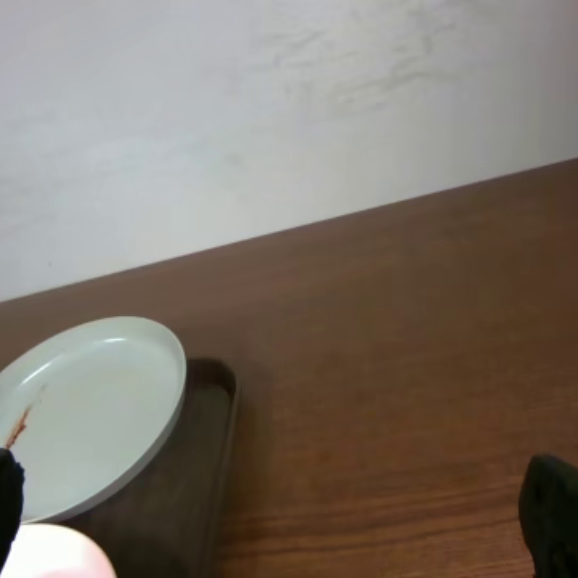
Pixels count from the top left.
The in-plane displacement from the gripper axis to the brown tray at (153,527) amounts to 0.068 meters left and 0.183 meters down.
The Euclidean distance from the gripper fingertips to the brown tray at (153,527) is 0.244 meters.
